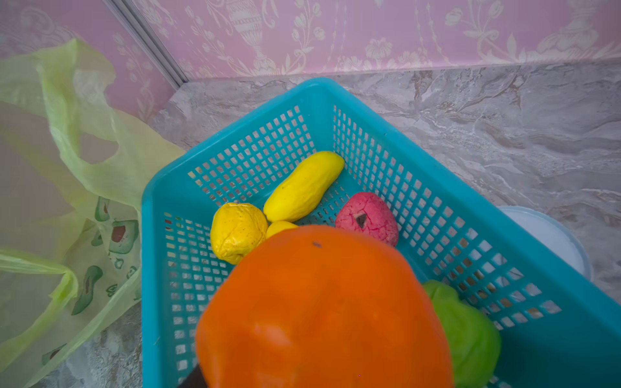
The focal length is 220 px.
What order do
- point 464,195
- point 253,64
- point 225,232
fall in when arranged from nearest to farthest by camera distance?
point 464,195, point 225,232, point 253,64

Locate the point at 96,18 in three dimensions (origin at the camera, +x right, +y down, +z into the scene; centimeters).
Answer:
(-50.0, -37.0, 50.5)

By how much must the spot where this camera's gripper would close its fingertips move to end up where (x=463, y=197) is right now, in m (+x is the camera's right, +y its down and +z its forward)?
(0.112, -0.044, 0.065)

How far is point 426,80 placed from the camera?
38.4cm

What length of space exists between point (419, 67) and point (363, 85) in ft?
0.342

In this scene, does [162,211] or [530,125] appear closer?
[162,211]

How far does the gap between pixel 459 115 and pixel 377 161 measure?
0.628 ft

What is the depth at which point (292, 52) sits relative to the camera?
49.7 cm

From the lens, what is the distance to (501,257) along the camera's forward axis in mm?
153

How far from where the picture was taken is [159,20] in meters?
0.553

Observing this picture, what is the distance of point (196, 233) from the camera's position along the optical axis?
0.277m

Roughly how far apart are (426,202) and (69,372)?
1.537 ft

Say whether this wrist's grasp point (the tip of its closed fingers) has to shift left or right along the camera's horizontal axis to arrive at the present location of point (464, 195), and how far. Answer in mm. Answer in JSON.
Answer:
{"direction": "right", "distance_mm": 113}

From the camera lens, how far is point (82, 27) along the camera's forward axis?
0.488 metres

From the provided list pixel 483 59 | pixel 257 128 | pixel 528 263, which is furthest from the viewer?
pixel 483 59

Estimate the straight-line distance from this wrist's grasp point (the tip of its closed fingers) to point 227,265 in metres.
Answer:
0.220

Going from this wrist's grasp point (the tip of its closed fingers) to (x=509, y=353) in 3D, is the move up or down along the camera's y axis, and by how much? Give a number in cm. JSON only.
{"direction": "down", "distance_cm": 6.7}

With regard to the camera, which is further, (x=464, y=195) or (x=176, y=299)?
(x=176, y=299)

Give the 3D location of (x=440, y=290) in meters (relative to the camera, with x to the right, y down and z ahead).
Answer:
(0.099, 0.073, 0.168)

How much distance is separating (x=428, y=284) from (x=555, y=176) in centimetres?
21.7

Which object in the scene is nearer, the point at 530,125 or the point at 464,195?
the point at 464,195

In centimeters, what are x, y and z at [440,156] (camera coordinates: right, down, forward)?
(17.7, -4.1, 30.1)

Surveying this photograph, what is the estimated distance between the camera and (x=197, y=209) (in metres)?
0.300

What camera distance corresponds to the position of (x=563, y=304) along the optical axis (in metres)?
0.125

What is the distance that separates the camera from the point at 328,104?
0.284m

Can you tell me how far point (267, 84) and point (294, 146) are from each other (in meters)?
0.274

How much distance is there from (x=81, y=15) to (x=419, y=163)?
0.753 metres
